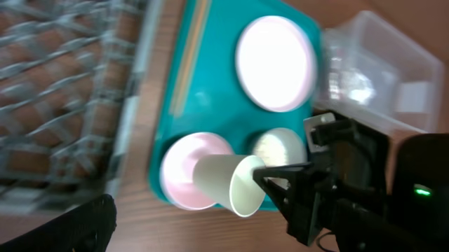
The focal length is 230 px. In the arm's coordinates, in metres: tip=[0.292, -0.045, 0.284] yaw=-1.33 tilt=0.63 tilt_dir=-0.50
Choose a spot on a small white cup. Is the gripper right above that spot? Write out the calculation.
Small white cup: at (223, 180)
Going straight down, the gripper lands at: (142, 145)
Gap right in the picture ≈ 0.083 m
Gap up in the picture ≈ -0.036 m
Picture right, in the arm's axes = (cos(yaw), sin(yaw)) = (cos(-1.33), sin(-1.33)) = (0.238, -0.971)
Picture up, in the arm's axes = (-sin(yaw), cos(yaw)) = (0.971, 0.238)
Move = gap right · picture right + gap up · picture up = 0.083 · (0.238, -0.971) + (-0.036) · (0.971, 0.238) = (-0.015, -0.089) m
Goal = tip + move = (0.292, -0.045) + (-0.015, -0.089) = (0.277, -0.134) m
Distance to move = √((-0.015)² + (-0.089)²) = 0.090 m
Lined up (within 0.02 m)? 0.090 ≥ 0.02, so no
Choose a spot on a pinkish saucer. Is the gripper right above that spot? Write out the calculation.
Pinkish saucer: at (200, 144)
Going straight down, the gripper lands at: (142, 145)
Gap right in the picture ≈ 0.086 m
Gap up in the picture ≈ 0.002 m
Picture right, in the arm's axes = (cos(yaw), sin(yaw)) = (cos(-1.33), sin(-1.33)) = (0.238, -0.971)
Picture up, in the arm's axes = (-sin(yaw), cos(yaw)) = (0.971, 0.238)
Move = gap right · picture right + gap up · picture up = 0.086 · (0.238, -0.971) + 0.002 · (0.971, 0.238) = (0.022, -0.083) m
Goal = tip + move = (0.292, -0.045) + (0.022, -0.083) = (0.314, -0.128) m
Distance to move = √(0.022² + (-0.083)²) = 0.086 m
Lined up (within 0.02 m)? 0.086 ≥ 0.02, so no
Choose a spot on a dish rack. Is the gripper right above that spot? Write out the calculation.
Dish rack: at (75, 49)
Going straight down, the gripper lands at: (142, 145)
Gap right in the picture ≈ -0.091 m
Gap up in the picture ≈ 0.134 m
Picture right, in the arm's axes = (cos(yaw), sin(yaw)) = (cos(-1.33), sin(-1.33)) = (0.238, -0.971)
Picture up, in the arm's axes = (-sin(yaw), cos(yaw)) = (0.971, 0.238)
Move = gap right · picture right + gap up · picture up = -0.091 · (0.238, -0.971) + 0.134 · (0.971, 0.238) = (0.108, 0.120) m
Goal = tip + move = (0.292, -0.045) + (0.108, 0.120) = (0.400, 0.075) m
Distance to move = √(0.108² + 0.120²) = 0.161 m
Lined up (within 0.02 m)? 0.161 ≥ 0.02, so no
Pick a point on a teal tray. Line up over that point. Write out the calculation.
Teal tray: at (208, 106)
Going straight down, the gripper lands at: (142, 145)
Gap right in the picture ≈ 0.109 m
Gap up in the picture ≈ 0.067 m
Picture right, in the arm's axes = (cos(yaw), sin(yaw)) = (cos(-1.33), sin(-1.33)) = (0.238, -0.971)
Picture up, in the arm's axes = (-sin(yaw), cos(yaw)) = (0.971, 0.238)
Move = gap right · picture right + gap up · picture up = 0.109 · (0.238, -0.971) + 0.067 · (0.971, 0.238) = (0.091, -0.090) m
Goal = tip + move = (0.292, -0.045) + (0.091, -0.090) = (0.383, -0.135) m
Distance to move = √(0.091² + (-0.090)²) = 0.128 m
Lined up before the move (within 0.02 m)? 0.128 ≥ 0.02, so no
